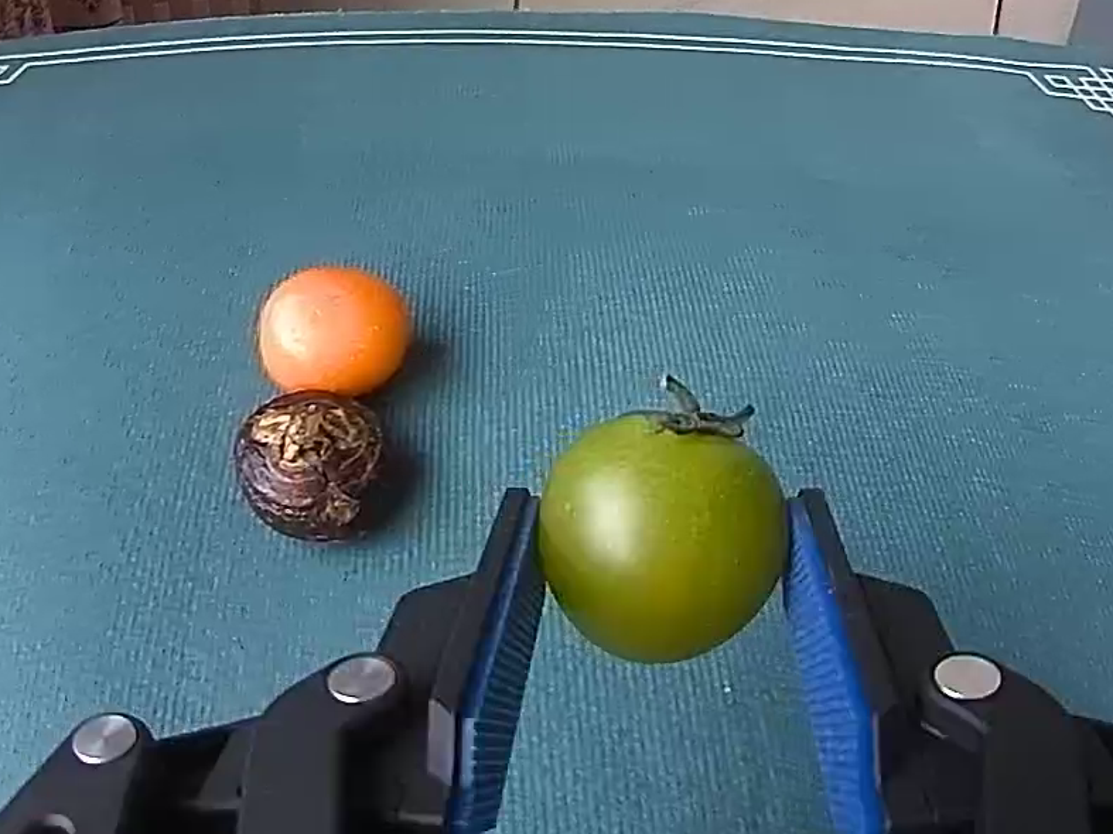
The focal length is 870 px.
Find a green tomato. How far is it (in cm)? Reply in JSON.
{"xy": [663, 554], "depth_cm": 10.5}
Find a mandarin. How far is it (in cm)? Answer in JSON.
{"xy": [335, 331], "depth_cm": 21.3}
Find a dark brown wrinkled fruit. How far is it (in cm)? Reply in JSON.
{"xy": [310, 465], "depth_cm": 19.1}
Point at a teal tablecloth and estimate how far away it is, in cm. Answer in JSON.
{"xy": [809, 250], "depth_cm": 31.5}
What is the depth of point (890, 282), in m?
0.31
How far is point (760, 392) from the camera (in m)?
0.26
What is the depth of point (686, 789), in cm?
16.8
